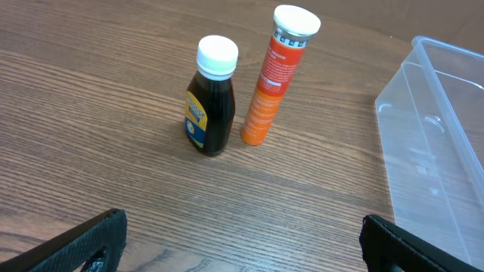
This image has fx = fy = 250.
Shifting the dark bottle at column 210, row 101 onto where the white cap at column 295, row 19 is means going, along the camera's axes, 2.5 in to the right, 2.1 in up and 1.1 in back.
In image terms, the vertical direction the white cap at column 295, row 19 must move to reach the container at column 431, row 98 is down.
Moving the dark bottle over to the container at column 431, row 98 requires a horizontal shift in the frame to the right.
